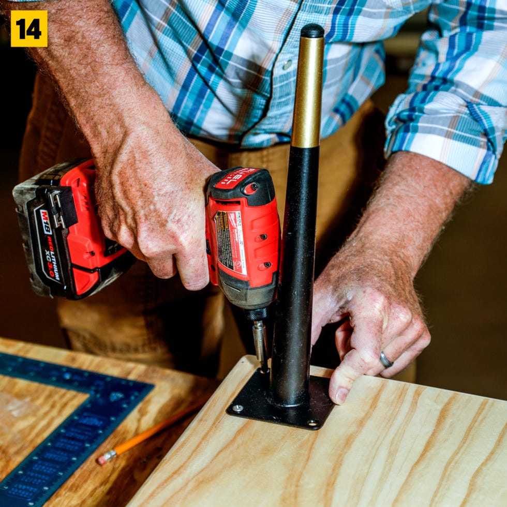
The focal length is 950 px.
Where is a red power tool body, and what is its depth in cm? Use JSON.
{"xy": [244, 244], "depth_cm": 79.6}
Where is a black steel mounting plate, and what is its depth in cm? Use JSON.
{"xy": [283, 415], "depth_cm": 80.7}
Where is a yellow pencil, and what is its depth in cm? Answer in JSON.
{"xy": [153, 430], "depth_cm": 94.7}
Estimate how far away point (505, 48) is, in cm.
98.9
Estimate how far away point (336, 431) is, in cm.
79.0
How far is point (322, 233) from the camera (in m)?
1.093
